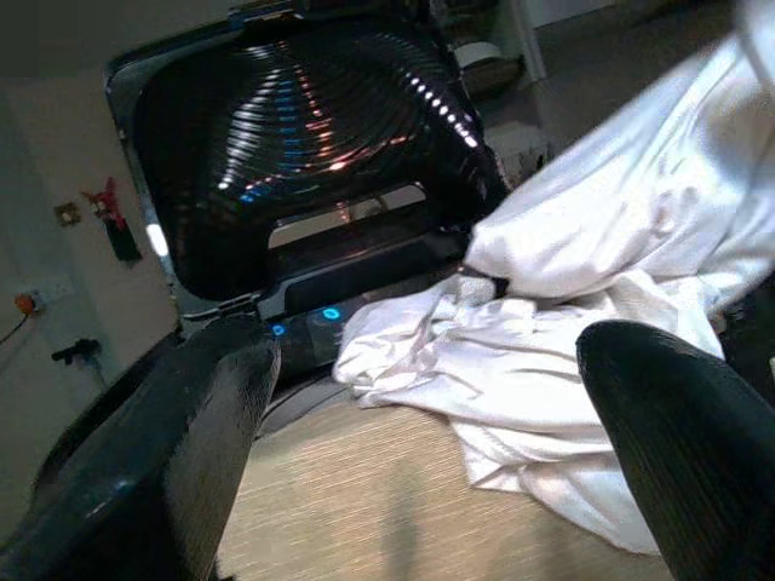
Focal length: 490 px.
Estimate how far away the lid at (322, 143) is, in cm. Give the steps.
Actual size ~ 45.8 cm
Opposite edges: (144, 202), (466, 96)
Apparent size = sqrt((466 - 144)**2 + (202 - 96)**2) = 339 px
Depth = focal length * actual size / apparent size = 490 * 45.8 / 339 = 66.2 cm
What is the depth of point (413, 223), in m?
0.712
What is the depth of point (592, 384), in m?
0.096
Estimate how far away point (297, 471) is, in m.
0.279
